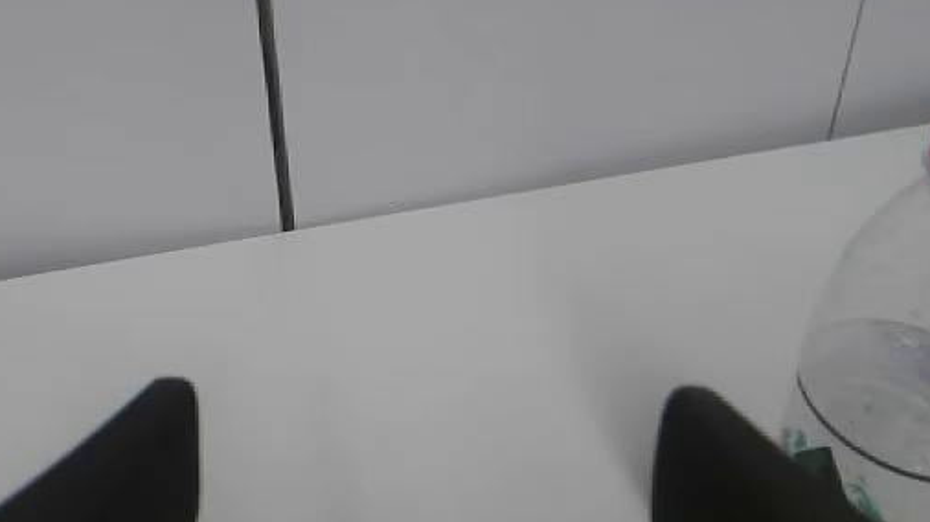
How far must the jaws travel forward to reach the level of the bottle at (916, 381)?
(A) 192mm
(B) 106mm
(B)
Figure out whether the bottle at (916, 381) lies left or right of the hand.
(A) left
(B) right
(B)
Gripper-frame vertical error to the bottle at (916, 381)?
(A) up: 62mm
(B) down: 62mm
(B)
